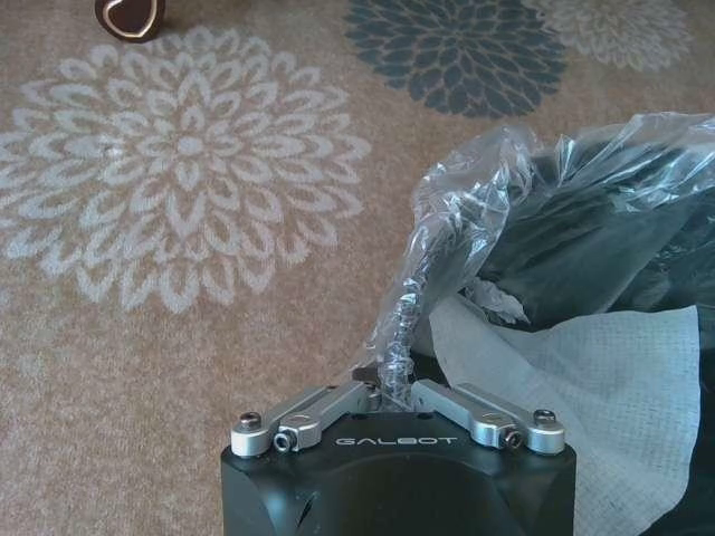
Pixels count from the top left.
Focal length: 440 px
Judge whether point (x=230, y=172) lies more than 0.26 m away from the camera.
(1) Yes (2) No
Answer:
(1)
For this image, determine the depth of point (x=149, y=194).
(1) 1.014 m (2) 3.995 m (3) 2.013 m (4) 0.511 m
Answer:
(4)
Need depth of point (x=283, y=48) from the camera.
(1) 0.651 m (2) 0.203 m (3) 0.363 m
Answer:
(1)
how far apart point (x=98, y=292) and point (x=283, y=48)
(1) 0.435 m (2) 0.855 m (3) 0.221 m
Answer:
(1)
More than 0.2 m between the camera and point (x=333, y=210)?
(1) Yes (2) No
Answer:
(1)
